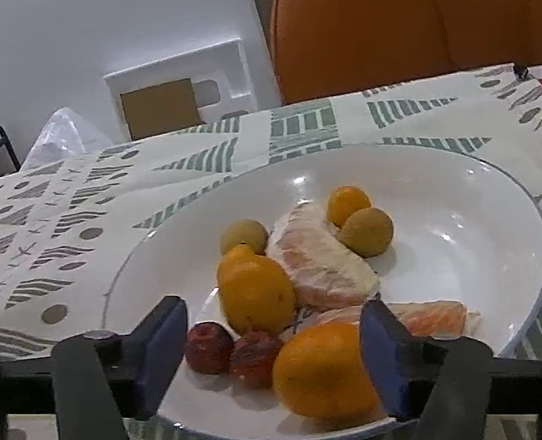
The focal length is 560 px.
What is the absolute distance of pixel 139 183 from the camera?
44.8 cm

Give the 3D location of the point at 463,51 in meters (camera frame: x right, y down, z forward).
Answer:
(0.263, -0.226, 0.713)

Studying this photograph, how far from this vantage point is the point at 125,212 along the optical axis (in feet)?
1.359

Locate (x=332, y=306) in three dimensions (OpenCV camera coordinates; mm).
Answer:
(28, 40, 255)

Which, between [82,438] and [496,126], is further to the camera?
[496,126]

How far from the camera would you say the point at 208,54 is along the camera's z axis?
1655mm

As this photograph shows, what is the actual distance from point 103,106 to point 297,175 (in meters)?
1.598

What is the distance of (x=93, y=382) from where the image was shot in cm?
7.9

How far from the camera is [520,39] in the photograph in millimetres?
683

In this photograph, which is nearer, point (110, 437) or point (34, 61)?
point (110, 437)

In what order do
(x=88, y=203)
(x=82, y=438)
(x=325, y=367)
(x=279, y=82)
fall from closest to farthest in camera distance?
1. (x=82, y=438)
2. (x=325, y=367)
3. (x=88, y=203)
4. (x=279, y=82)

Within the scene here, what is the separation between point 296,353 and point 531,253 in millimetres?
104

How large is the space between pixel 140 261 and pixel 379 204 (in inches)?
5.23

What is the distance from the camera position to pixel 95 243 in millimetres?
386

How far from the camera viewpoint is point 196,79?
1696mm

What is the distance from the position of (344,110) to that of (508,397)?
0.410 m

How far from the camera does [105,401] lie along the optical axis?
0.243 ft

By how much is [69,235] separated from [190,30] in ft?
4.486

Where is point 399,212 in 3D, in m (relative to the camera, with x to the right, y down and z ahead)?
(0.069, -0.004, 0.300)

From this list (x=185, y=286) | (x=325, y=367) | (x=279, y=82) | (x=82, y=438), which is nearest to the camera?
(x=82, y=438)

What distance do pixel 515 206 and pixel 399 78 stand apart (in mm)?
494

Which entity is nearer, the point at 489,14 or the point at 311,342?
the point at 311,342

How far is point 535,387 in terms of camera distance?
82 millimetres
